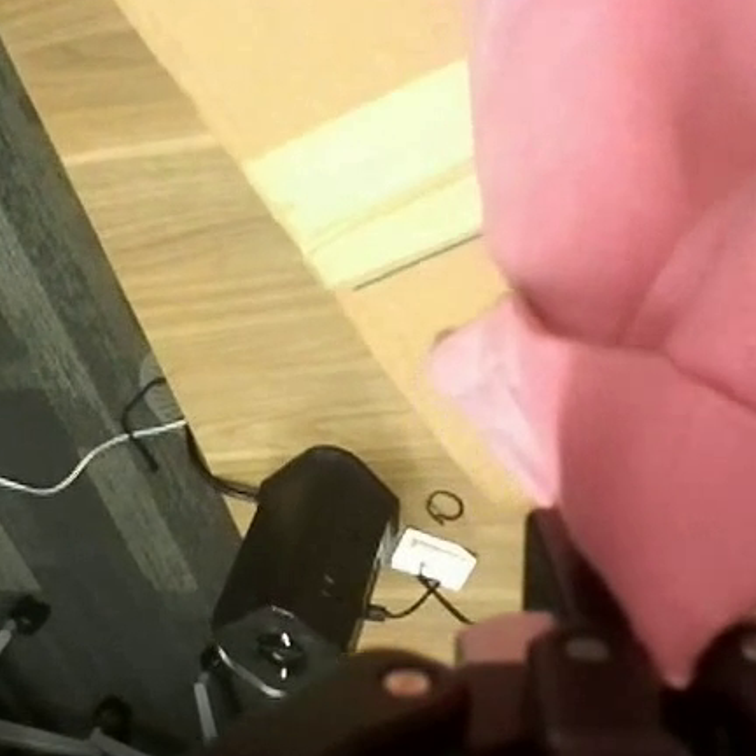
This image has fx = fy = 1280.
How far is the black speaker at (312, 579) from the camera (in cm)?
96.9
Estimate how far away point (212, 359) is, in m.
0.99
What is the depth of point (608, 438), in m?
0.14
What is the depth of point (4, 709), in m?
2.82
